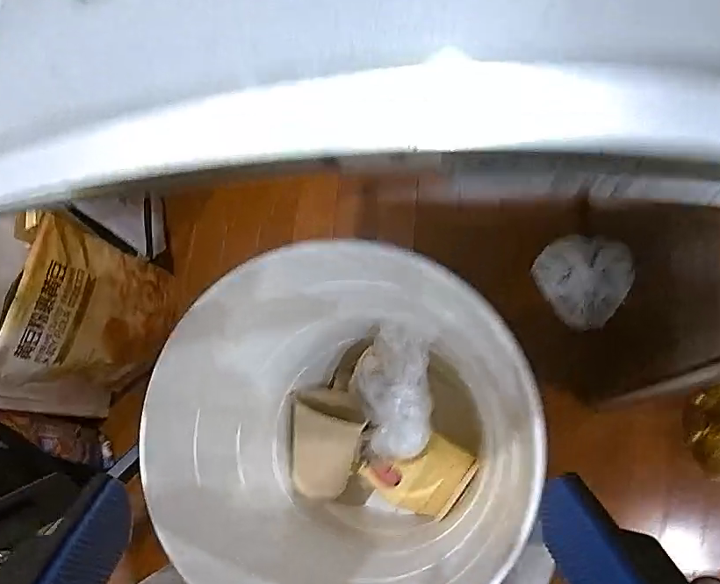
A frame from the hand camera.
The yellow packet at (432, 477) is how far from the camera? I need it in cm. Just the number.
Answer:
47.0
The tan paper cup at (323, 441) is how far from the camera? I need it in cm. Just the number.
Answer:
48.1
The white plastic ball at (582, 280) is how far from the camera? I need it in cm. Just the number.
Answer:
75.0
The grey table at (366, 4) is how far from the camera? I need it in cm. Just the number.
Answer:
12.9
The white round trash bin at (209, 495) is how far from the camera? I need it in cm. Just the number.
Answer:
39.5
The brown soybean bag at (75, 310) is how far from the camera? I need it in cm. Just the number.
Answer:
74.2
